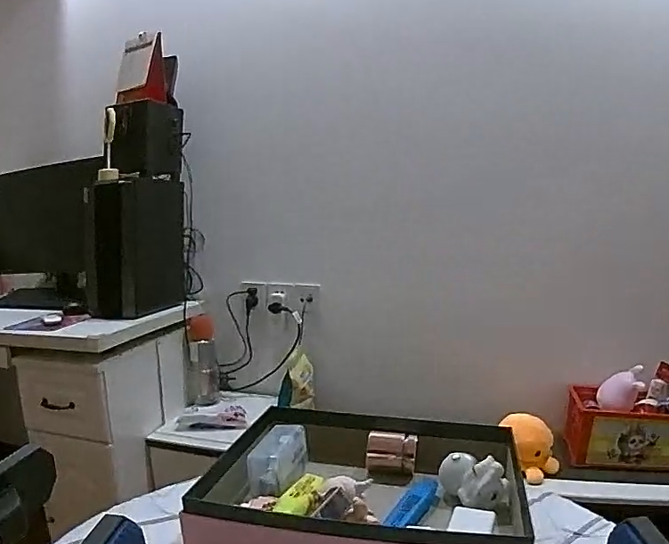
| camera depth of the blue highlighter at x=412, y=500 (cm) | 47 |
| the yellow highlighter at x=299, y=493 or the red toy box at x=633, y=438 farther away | red toy box |
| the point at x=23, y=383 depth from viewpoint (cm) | 121 |
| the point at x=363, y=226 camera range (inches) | 60 |
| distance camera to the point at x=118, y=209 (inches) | 53 |
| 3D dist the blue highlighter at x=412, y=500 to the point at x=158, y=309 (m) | 1.15 |
